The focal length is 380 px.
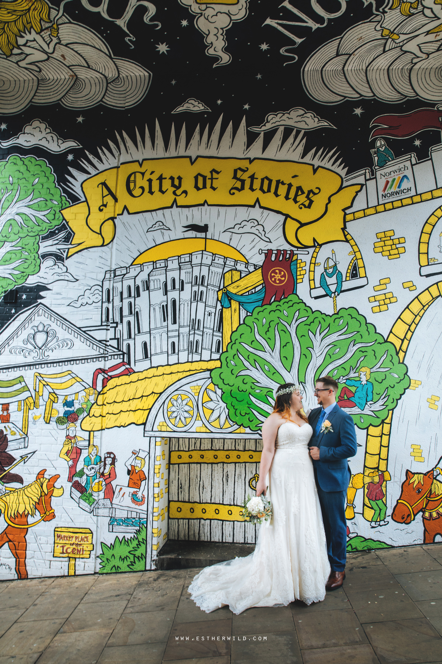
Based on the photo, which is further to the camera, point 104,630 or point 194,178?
point 194,178

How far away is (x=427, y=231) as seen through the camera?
4.18 metres

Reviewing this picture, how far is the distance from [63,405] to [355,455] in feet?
10.4

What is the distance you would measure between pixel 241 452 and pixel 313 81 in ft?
14.1

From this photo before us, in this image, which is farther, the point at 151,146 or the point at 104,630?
the point at 151,146

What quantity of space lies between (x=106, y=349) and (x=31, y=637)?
2.55 m

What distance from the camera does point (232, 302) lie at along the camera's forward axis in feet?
13.9

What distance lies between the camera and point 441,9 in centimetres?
369

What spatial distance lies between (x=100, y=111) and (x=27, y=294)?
2.31 meters

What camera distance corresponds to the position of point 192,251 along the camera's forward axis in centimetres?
430

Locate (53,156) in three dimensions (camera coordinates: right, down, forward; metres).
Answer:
(-1.98, -2.07, 4.52)

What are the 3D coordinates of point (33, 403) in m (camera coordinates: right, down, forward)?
(-2.10, 0.80, 4.27)

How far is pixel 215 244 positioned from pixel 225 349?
1.19 meters

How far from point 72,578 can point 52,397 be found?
1902 millimetres

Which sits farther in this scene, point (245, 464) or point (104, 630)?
point (245, 464)

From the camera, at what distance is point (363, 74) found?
432cm

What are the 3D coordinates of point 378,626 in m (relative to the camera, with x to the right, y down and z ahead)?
(1.13, 2.10, 2.73)

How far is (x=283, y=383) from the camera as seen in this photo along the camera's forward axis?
13.6 ft

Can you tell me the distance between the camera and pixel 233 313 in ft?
13.9

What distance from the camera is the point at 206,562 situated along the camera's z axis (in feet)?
12.9

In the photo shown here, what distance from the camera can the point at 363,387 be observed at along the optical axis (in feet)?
13.3
